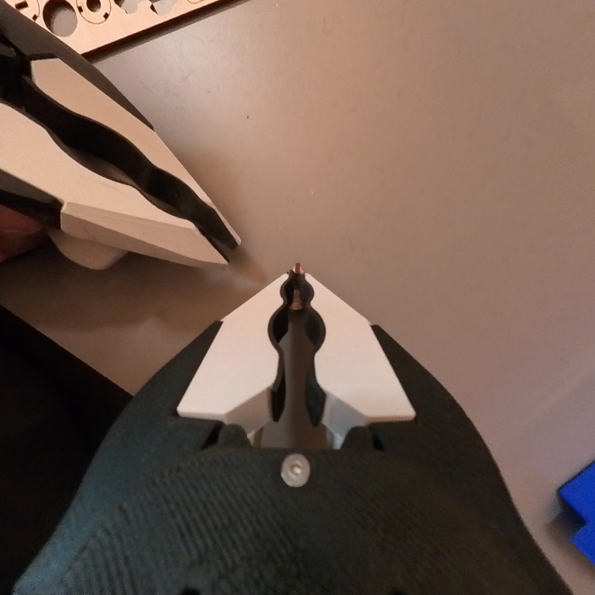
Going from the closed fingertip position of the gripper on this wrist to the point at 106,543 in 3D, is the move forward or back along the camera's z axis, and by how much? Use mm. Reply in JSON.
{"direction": "back", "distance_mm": 112}

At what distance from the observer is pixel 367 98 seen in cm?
14.8

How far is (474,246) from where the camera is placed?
0.166m

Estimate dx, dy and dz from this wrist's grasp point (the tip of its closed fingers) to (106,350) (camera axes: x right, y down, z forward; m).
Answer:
(-0.133, 0.051, 0.021)

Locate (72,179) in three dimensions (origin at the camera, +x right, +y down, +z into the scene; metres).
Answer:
(-0.079, -0.041, 0.087)

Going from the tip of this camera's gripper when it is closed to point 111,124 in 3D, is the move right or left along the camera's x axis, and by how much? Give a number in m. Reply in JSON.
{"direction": "left", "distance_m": 0.078}

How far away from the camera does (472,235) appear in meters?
0.164

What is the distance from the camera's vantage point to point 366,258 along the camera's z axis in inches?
6.54

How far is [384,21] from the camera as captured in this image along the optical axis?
0.141m

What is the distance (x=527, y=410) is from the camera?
0.619 ft

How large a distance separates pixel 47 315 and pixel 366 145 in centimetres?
23.6

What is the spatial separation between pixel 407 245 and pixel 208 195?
0.132m

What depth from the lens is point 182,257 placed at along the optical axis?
0.115 metres

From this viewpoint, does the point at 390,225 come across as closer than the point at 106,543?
No

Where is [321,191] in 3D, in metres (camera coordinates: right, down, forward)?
(0.015, -0.067, 0.158)

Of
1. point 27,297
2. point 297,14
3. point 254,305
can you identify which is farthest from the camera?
point 27,297

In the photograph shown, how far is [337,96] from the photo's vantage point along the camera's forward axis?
0.485 ft

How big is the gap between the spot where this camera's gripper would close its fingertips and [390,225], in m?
0.069

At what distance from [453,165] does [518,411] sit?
0.185 meters

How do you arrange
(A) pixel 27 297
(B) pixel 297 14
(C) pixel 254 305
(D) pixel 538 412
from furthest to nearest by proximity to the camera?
(D) pixel 538 412 > (A) pixel 27 297 > (B) pixel 297 14 > (C) pixel 254 305

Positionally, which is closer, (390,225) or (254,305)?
(254,305)

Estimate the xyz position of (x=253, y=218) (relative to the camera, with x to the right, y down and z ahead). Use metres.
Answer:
(-0.028, -0.051, 0.160)

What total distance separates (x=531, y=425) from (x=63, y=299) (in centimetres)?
34.9

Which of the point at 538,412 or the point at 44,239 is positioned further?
the point at 538,412

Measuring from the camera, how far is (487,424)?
0.190 meters

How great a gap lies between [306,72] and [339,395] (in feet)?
0.576

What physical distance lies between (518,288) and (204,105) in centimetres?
23.5
